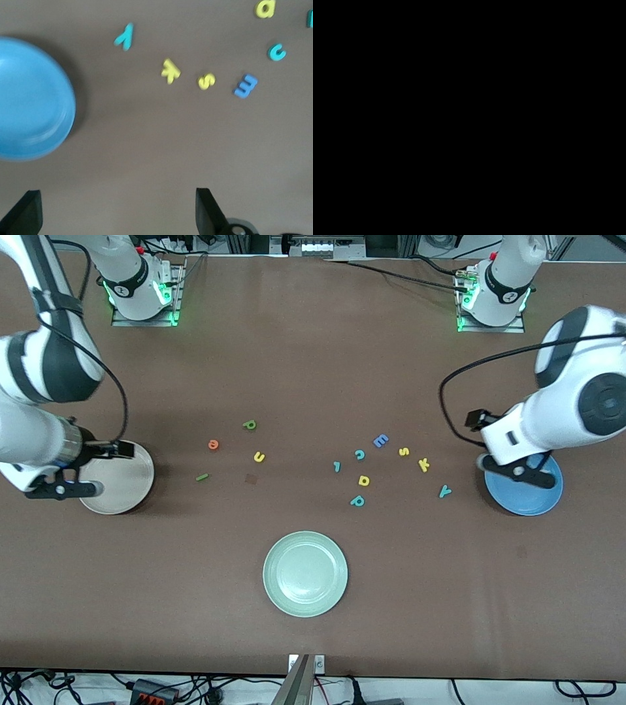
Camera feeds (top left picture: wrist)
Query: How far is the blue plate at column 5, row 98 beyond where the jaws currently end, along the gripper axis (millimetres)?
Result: It's 242mm.
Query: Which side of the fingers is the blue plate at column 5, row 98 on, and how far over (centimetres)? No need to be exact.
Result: 19cm left.
